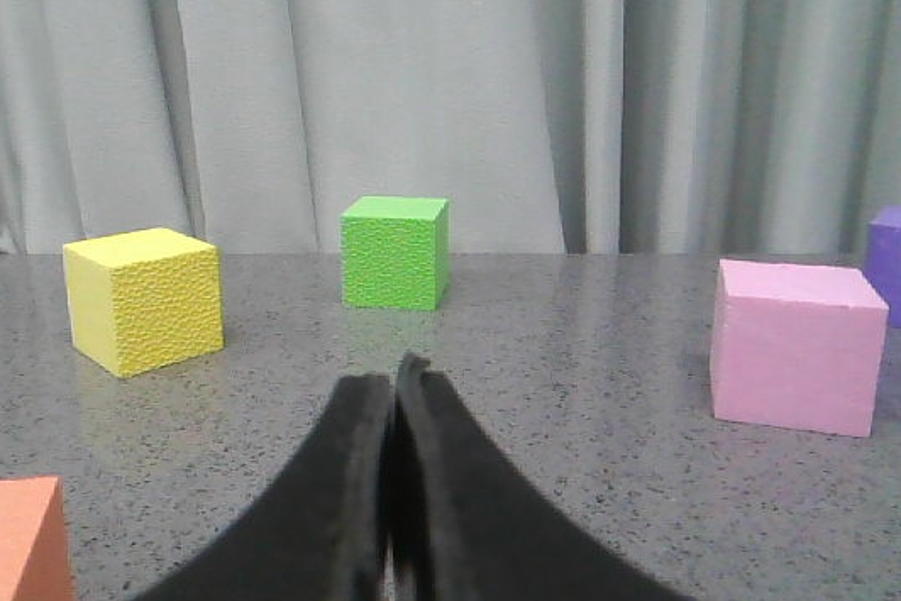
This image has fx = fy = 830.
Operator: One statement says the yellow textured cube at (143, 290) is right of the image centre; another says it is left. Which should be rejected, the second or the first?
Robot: The first.
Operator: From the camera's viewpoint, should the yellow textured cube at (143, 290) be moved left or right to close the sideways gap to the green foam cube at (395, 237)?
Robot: Right.
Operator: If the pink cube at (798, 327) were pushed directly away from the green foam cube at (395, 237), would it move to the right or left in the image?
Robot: Right.
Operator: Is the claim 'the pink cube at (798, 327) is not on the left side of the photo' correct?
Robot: Yes.
